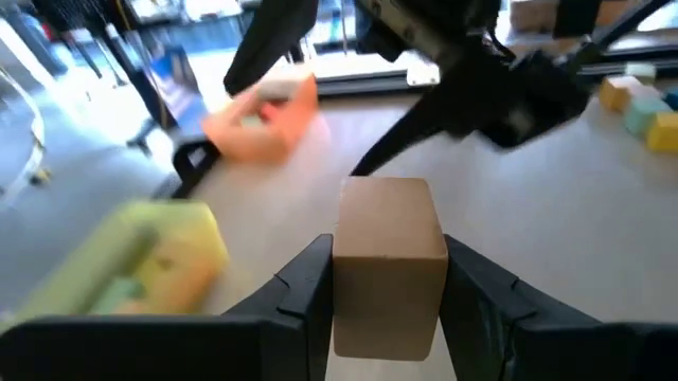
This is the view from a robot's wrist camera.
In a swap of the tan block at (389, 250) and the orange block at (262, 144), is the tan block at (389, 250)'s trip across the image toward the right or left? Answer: left
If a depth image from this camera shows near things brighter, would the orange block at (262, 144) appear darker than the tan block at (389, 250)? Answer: yes
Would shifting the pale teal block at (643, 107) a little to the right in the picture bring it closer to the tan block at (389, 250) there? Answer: no
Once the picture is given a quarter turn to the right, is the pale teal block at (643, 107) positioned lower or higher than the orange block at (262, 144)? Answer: lower
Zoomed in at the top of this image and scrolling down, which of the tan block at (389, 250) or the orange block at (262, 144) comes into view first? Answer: the orange block
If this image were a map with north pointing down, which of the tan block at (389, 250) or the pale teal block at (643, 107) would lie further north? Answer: the tan block
